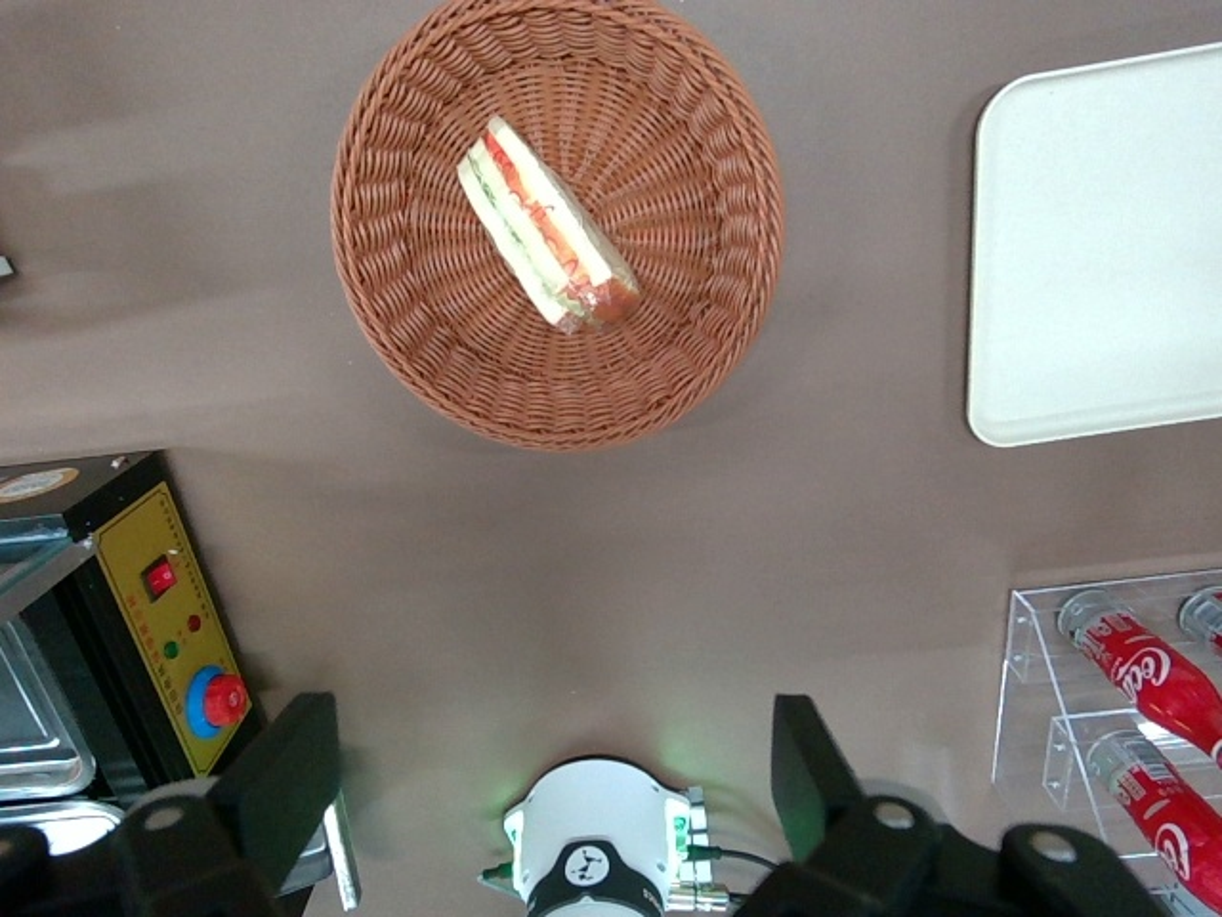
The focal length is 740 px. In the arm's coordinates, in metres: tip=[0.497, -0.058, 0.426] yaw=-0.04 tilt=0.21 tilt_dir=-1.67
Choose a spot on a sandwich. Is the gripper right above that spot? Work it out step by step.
Sandwich: at (545, 228)
Where the gripper would land: (602, 336)
Error right in the picture ≈ -0.030 m
Error up in the picture ≈ 0.082 m
Picture right, in the arm's axes = (cos(yaw), sin(yaw)) = (cos(-0.04), sin(-0.04)) = (0.999, -0.040)
Picture up, in the arm's axes = (-sin(yaw), cos(yaw)) = (0.040, 0.999)
Move = error right × picture right + error up × picture up = -0.030 × (0.999, -0.040) + 0.082 × (0.040, 0.999) = (-0.027, 0.083) m
Goal = tip + move = (0.497, -0.058) + (-0.027, 0.083) = (0.470, 0.025) m
Length of the move = √((-0.027)² + 0.083²) = 0.087 m
Lined up (within 0.02 m)? 0.087 ≥ 0.02, so no
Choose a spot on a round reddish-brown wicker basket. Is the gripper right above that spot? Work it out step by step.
Round reddish-brown wicker basket: at (411, 287)
Where the gripper would land: (602, 336)
Error right in the picture ≈ -0.137 m
Error up in the picture ≈ 0.038 m
Picture right, in the arm's axes = (cos(yaw), sin(yaw)) = (cos(-0.04), sin(-0.04)) = (0.999, -0.040)
Picture up, in the arm's axes = (-sin(yaw), cos(yaw)) = (0.040, 0.999)
Move = error right × picture right + error up × picture up = -0.137 × (0.999, -0.040) + 0.038 × (0.040, 0.999) = (-0.135, 0.043) m
Goal = tip + move = (0.497, -0.058) + (-0.135, 0.043) = (0.362, -0.015) m
Length of the move = √((-0.135)² + 0.043²) = 0.142 m
Lined up (within 0.02 m)? 0.142 ≥ 0.02, so no
